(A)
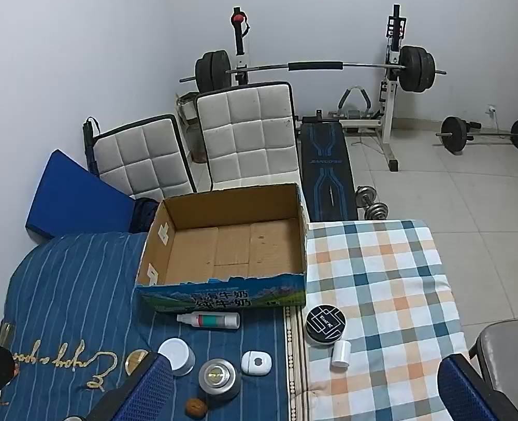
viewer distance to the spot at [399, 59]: 69.1 inches
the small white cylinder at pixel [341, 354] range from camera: 19.8 inches
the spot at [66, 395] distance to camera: 20.4 inches
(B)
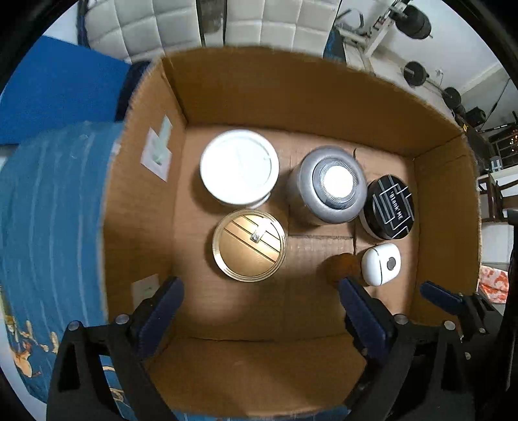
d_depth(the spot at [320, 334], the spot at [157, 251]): 1.6 inches
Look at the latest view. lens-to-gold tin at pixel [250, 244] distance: 6.5 inches
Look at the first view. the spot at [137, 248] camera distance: 31.3 inches
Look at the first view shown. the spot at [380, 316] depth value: 22.1 inches
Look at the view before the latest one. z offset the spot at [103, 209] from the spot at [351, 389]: 24.8 inches
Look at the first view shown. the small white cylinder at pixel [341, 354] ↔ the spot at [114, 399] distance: 19.8 inches
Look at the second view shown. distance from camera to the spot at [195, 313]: 7.2 inches
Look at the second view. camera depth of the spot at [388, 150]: 8.6 inches
